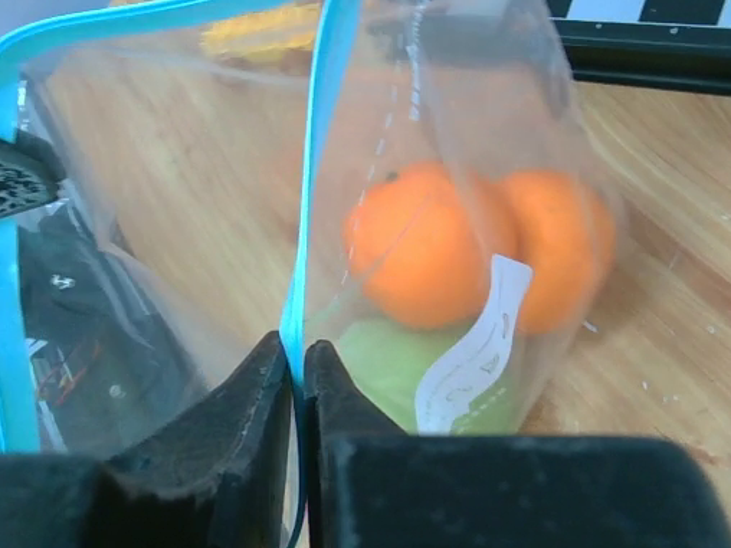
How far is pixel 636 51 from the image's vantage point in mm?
320

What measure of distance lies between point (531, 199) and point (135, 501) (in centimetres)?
27.9

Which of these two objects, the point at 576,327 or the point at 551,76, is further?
the point at 551,76

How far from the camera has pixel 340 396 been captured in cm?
10.2

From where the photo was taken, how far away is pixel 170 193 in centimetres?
48.2

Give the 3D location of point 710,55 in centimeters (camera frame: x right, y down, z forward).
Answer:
(16.4, -10.4, 30.4)

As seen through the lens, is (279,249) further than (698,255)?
Yes

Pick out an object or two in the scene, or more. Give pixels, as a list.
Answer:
- orange (423, 249)
- green cabbage (382, 364)

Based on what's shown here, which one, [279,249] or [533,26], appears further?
[279,249]

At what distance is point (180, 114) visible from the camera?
19.62 inches

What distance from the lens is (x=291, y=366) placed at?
12.1 cm

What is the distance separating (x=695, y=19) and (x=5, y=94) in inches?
12.08

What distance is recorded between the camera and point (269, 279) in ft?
1.378

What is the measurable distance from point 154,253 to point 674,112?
1.188 feet

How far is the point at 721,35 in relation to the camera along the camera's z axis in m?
0.302

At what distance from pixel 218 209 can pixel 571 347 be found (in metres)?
0.266

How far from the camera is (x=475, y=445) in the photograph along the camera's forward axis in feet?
0.114

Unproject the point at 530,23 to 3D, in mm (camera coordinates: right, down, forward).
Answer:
(91, -139, 348)
